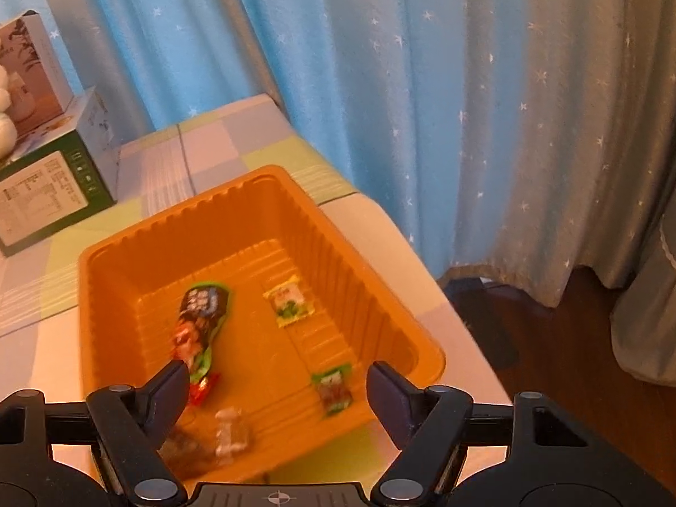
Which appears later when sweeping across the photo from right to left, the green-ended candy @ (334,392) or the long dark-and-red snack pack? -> the long dark-and-red snack pack
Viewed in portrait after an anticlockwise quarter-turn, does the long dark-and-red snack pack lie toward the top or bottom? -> bottom
